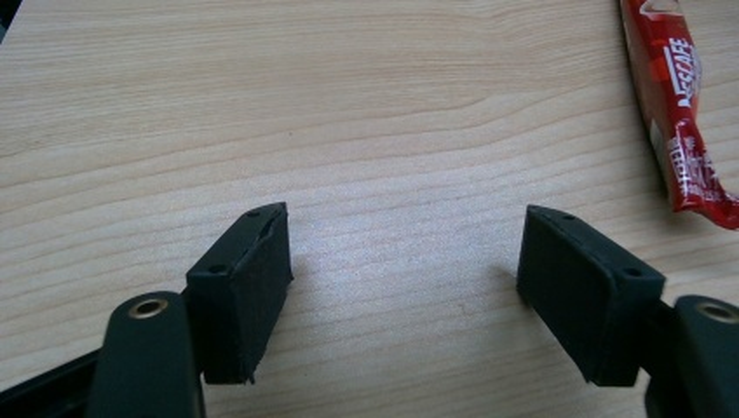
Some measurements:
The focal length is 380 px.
| excess range of the spot at pixel 94,80 relative to the spot at pixel 609,242 (m) | 0.07 |
| excess range of the spot at pixel 480,47 relative to the spot at pixel 656,115 (m) | 0.03 |
| excess range of the spot at pixel 21,98 relative to the spot at pixel 222,199 (m) | 0.02 |
| depth reading for the spot at pixel 485,58 (m) | 0.15 |
| measured distance the spot at pixel 222,199 to the spot at pixel 94,80 (m) | 0.08 |
